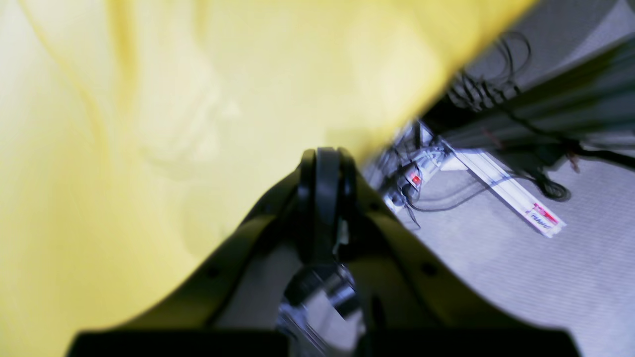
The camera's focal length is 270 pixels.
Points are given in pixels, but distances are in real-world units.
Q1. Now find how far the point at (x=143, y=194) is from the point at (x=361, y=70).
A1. 0.207 m

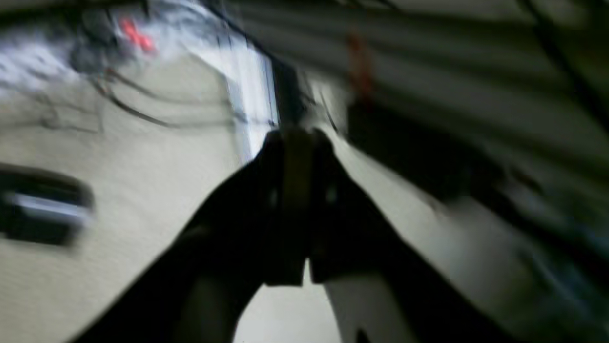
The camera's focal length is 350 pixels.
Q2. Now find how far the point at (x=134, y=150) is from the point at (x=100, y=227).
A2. 0.153 m

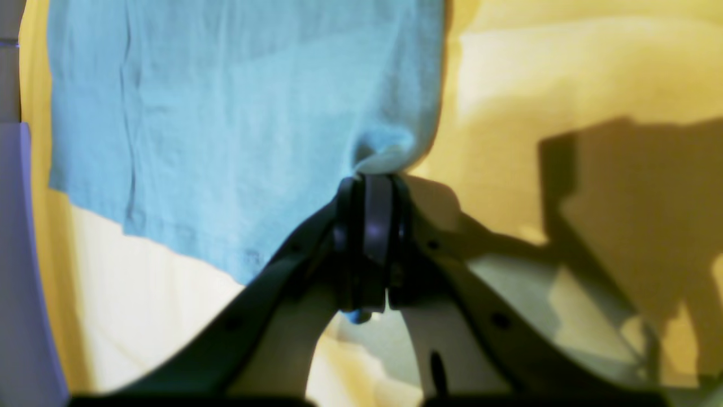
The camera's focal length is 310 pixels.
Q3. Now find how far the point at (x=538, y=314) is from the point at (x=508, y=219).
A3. 0.036 m

